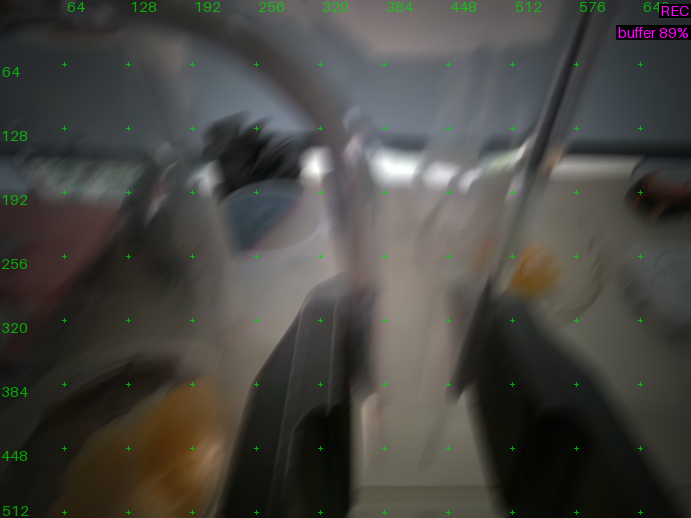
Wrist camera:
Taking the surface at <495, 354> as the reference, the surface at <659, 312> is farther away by thirty centimetres.
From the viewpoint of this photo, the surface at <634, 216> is forty-nine centimetres away.
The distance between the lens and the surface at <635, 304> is forty centimetres.
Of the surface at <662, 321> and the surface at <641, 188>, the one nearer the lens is the surface at <662, 321>.
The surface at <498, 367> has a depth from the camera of seven centimetres.
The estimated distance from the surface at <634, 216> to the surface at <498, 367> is fifty-four centimetres.
